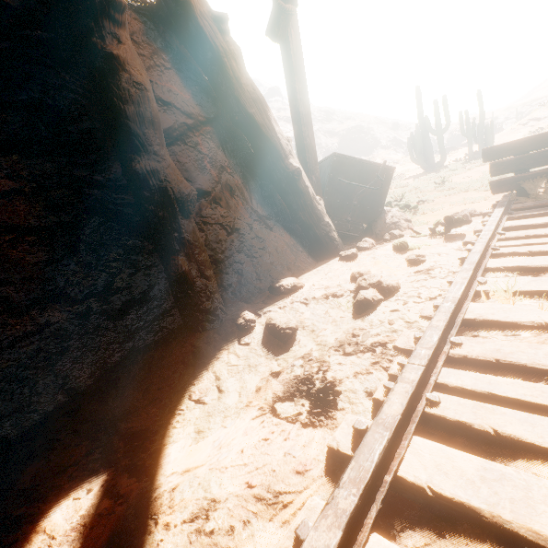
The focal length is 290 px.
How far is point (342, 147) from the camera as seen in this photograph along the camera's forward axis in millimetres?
49841

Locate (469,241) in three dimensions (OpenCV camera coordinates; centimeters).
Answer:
(205, -34, 307)

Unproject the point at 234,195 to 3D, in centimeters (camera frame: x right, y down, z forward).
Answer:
(-42, -83, 313)

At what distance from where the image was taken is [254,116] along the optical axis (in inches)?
118

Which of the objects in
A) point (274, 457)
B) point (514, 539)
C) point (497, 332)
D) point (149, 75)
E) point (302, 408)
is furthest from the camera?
point (149, 75)

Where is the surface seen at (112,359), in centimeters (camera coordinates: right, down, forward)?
(-133, 71, 244)

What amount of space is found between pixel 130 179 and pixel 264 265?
4.95 ft

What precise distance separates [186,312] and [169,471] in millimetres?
1246

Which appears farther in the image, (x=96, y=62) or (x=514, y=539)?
(x=96, y=62)

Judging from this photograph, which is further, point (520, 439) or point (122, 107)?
point (122, 107)

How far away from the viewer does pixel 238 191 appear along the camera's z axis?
3.18 m

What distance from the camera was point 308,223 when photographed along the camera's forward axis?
3650 millimetres

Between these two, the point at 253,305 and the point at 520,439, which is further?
the point at 253,305

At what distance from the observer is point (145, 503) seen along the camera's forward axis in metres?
1.31

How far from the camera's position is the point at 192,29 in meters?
2.60

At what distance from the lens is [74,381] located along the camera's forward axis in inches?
88.8

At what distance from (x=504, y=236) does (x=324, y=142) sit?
5380 centimetres

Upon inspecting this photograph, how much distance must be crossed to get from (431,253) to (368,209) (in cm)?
185

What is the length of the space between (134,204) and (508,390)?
266cm

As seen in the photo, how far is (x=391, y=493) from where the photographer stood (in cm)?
110

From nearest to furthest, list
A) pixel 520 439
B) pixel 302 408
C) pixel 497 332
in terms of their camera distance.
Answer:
pixel 520 439 → pixel 302 408 → pixel 497 332

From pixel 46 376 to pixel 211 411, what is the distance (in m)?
1.30

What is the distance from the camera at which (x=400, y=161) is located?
1313 inches
